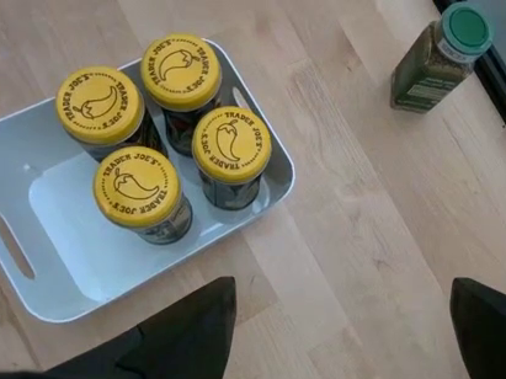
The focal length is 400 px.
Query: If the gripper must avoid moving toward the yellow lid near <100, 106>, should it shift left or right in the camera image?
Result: Right.
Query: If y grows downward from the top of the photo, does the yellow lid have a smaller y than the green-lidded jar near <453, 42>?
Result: No.
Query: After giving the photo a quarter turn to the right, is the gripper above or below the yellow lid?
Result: Below.
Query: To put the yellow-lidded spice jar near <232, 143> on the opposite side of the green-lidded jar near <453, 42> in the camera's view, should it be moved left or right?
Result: Right.
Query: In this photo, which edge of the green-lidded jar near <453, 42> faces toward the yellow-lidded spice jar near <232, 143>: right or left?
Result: Left.
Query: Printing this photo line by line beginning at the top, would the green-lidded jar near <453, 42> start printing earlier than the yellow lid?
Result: Yes.
